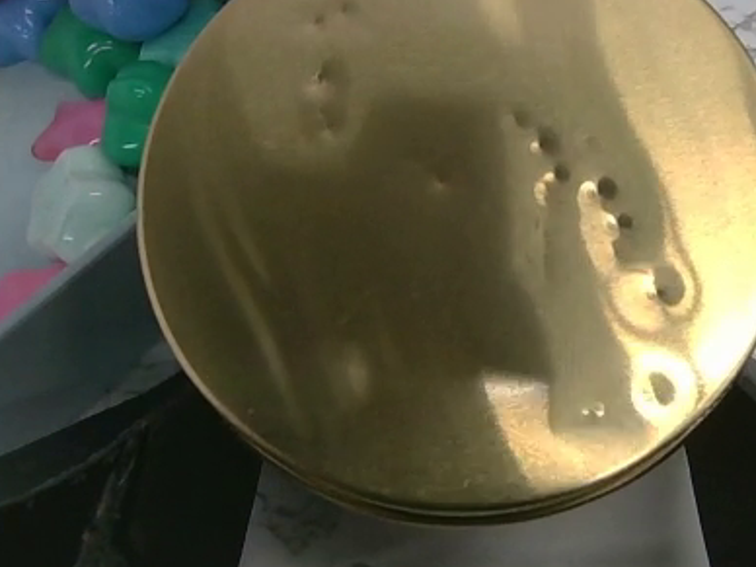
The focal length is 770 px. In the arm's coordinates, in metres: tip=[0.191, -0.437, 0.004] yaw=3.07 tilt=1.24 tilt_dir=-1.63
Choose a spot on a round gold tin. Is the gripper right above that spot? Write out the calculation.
Round gold tin: at (464, 189)
Where the gripper would land: (473, 351)
Offset right in the picture ≈ 0.003 m
Offset up in the picture ≈ 0.005 m
Picture right, in the arm's axes = (cos(yaw), sin(yaw)) = (cos(3.07), sin(3.07)) = (-0.997, 0.072)
Picture up, in the arm's axes = (-sin(yaw), cos(yaw)) = (-0.072, -0.997)
Move = offset right × picture right + offset up × picture up = 0.003 × (-0.997, 0.072) + 0.005 × (-0.072, -0.997) = (-0.003, -0.005) m
Goal = tip + move = (0.191, -0.437) + (-0.003, -0.005) = (0.188, -0.442) m
Length of the move = √((-0.003)² + (-0.005)²) = 0.006 m
Lined up (within 0.02 m)? 0.006 < 0.02, so yes
